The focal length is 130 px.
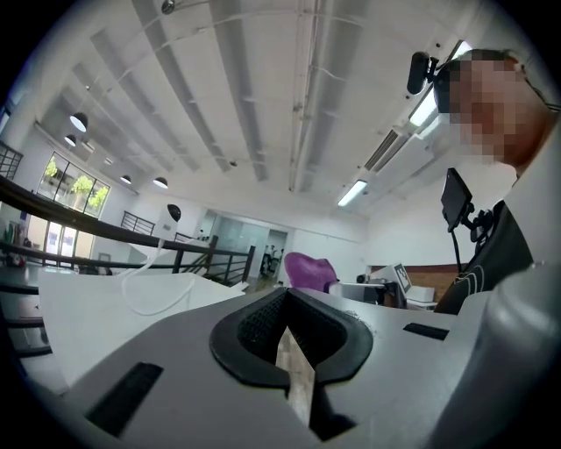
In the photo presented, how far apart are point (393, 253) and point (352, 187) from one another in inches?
85.33

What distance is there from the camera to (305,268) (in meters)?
0.191

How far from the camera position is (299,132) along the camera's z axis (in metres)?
2.339

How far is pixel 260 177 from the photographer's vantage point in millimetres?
4852

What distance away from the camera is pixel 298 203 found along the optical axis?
4893mm

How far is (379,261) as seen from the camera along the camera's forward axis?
352.1cm

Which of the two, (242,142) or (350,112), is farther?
(242,142)

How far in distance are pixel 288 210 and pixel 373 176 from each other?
2.955 metres

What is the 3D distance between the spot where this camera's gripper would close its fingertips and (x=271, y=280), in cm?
654.3

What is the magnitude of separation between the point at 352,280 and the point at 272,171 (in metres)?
4.654

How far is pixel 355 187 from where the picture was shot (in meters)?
2.787

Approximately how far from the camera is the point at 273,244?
271.39 inches

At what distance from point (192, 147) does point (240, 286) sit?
16.314 ft

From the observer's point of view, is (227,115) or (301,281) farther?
(227,115)

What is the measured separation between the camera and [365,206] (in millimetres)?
4201

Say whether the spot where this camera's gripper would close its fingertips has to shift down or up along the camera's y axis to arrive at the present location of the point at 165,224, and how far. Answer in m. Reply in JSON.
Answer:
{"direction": "up", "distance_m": 0.050}

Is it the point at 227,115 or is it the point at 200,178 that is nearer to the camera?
the point at 227,115

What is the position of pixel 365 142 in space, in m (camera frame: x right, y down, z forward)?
(1.614, -1.656, 2.219)

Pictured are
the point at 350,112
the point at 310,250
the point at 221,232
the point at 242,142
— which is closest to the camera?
the point at 350,112

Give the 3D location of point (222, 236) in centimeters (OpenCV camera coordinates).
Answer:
(-326.7, 63.7, 637.5)

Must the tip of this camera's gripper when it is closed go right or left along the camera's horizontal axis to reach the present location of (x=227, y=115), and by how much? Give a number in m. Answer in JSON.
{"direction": "left", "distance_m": 1.437}

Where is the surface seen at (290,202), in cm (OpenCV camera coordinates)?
(15.8, -81.2, 490.8)

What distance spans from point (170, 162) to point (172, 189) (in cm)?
125.4

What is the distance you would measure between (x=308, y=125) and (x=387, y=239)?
3.666m

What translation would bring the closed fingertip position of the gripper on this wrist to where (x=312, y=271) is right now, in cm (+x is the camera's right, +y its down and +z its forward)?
(3.1, 1.8, 8.0)

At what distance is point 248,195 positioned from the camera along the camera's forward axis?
197.21 inches

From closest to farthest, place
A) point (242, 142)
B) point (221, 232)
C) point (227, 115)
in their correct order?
point (227, 115), point (242, 142), point (221, 232)
